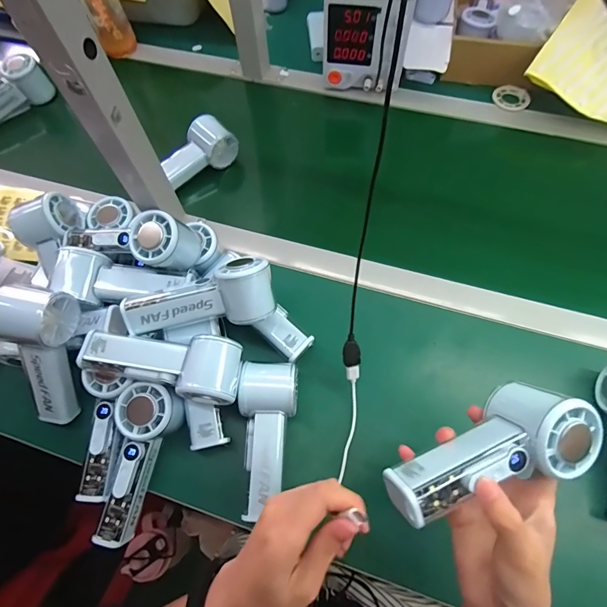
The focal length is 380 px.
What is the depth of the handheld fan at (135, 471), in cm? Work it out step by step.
Edges: (147, 382), (118, 548)
Real size ≈ 17.1 cm
Size in the image = √((147 − 118)² + (548 − 382)²) = 169 px
Depth = focal length × real size ÷ size in the image = 380 × 17.1 ÷ 169 = 38.4 cm
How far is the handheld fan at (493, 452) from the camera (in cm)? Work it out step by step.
Edges: (383, 481), (599, 413)
Real size ≈ 16.0 cm
Size in the image = √((599 − 383)² + (481 − 413)²) = 226 px
Depth = focal length × real size ÷ size in the image = 380 × 16.0 ÷ 226 = 26.9 cm
